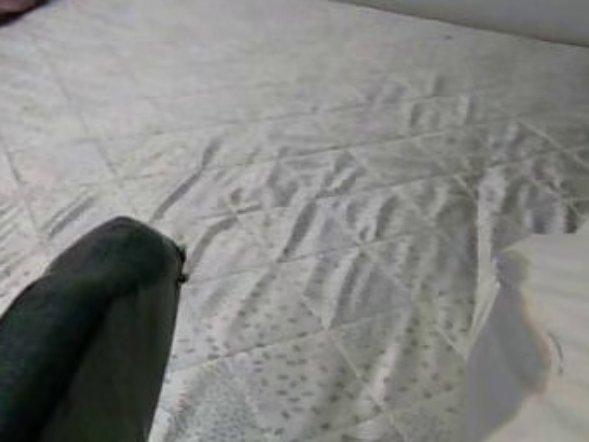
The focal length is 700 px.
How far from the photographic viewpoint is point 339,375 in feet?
1.913

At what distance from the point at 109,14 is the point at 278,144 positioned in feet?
1.596

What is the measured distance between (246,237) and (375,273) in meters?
0.137

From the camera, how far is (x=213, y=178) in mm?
811

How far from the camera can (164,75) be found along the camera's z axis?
1.024m

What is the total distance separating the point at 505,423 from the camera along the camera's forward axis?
396 mm

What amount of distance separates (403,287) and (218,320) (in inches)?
7.10

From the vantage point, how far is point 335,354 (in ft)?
1.972

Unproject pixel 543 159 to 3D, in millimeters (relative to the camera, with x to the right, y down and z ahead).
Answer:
(321, -79, 890)

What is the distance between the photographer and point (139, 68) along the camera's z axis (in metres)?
1.034

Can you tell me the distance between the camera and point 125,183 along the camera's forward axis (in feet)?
2.596

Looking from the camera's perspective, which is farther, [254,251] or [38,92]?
[38,92]

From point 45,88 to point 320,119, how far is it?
0.364 m

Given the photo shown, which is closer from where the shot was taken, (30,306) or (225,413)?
(30,306)

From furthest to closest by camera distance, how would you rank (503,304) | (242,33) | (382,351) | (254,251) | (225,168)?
(242,33), (225,168), (254,251), (382,351), (503,304)

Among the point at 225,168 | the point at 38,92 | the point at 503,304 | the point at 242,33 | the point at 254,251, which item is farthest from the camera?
the point at 242,33

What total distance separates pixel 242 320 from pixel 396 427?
16.7 cm

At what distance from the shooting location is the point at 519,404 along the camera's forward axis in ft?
1.318

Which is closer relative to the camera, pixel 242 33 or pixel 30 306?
pixel 30 306

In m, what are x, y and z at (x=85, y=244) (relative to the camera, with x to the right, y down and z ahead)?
(-0.025, 0.003, 0.086)

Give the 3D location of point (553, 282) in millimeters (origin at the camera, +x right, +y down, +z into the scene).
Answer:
(186, 44, 495)

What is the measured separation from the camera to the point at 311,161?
0.857m
